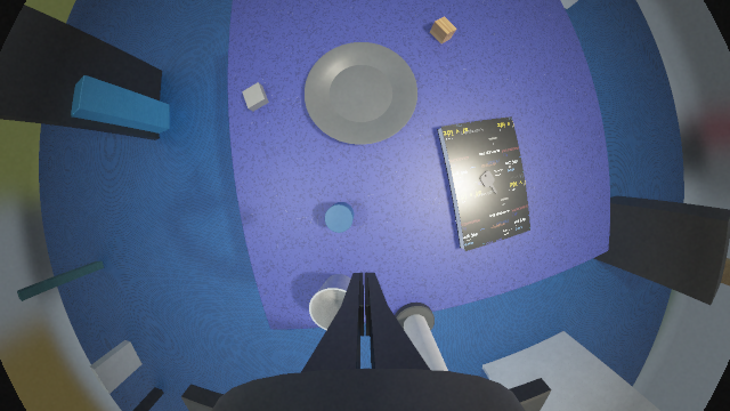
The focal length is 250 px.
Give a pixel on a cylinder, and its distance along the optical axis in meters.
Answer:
(339,217), 0.416 meters

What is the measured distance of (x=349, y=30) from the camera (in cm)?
43.7

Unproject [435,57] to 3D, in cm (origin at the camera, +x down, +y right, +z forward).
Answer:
(-31.4, 14.9, 44.5)

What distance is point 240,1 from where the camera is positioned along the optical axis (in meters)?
0.420

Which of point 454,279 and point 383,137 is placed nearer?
point 383,137

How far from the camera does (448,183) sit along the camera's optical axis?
471 millimetres

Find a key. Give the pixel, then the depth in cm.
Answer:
(488, 180), 44.0 cm

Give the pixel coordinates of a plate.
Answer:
[361,93]

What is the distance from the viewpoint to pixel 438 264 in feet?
1.597

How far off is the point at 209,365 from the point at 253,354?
509mm

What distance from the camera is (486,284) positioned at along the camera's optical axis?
19.42 inches

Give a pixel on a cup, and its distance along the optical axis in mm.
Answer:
(329,300), 472 mm

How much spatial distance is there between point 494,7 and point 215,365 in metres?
2.442

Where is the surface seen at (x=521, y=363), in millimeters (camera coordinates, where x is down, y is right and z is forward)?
(1098, 1091, 1219)

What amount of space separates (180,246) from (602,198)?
2.037m

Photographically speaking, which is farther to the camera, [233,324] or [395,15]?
[233,324]

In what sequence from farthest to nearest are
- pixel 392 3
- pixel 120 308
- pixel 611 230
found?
pixel 120 308 > pixel 611 230 > pixel 392 3

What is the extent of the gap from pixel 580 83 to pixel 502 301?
130.5 centimetres

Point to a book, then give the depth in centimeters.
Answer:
(467, 188), 44.4 centimeters

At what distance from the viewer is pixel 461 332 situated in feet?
4.324

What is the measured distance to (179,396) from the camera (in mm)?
1400

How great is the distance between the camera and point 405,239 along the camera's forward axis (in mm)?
481

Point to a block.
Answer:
[254, 97]
